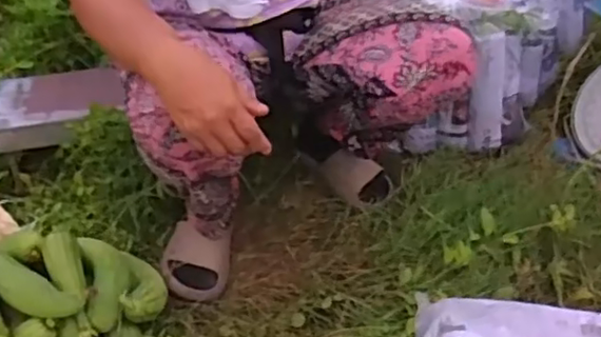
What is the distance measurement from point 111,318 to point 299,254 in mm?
297

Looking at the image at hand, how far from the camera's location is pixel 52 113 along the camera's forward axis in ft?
3.850

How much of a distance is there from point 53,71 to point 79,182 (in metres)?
0.298

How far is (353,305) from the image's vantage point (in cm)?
96.9

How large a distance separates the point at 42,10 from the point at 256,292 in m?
0.681

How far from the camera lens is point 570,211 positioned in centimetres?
98.7

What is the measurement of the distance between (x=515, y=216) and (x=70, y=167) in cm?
73.6

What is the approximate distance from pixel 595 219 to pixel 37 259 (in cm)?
86.6

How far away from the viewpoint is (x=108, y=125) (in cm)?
114.9

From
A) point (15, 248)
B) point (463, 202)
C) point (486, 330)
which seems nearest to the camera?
point (486, 330)

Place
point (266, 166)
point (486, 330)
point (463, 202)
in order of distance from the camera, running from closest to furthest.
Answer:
point (486, 330)
point (463, 202)
point (266, 166)

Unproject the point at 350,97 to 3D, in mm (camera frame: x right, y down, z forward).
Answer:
(76, -107, 1020)

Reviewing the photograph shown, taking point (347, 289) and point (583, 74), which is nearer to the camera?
point (347, 289)

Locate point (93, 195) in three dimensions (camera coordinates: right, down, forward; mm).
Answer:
(-345, 46, 1141)

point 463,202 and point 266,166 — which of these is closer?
point 463,202

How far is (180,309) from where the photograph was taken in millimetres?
1018

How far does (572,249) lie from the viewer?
1012 mm

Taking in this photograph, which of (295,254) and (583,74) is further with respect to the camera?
(583,74)

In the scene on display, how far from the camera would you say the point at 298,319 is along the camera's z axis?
962 millimetres

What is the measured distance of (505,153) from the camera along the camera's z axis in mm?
1250

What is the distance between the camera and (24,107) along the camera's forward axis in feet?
4.036

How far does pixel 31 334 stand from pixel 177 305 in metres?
0.213

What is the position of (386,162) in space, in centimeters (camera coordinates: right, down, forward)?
(16.1, -1.0, 125.2)
